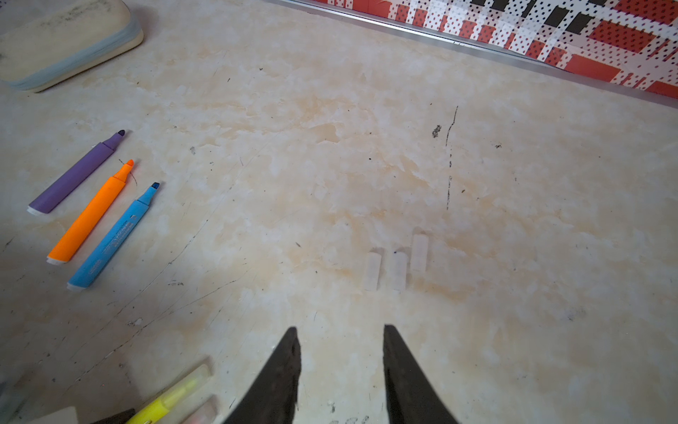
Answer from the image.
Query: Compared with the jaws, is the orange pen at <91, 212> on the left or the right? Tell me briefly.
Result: Should be left.
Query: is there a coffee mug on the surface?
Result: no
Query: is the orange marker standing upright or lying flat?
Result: lying flat
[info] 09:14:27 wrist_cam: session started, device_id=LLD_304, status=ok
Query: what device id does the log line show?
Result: the device id in the log is LLD_304.
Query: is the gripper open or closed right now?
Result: it's open
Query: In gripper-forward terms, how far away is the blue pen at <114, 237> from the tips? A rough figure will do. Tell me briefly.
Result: Estimated 0.15 m.
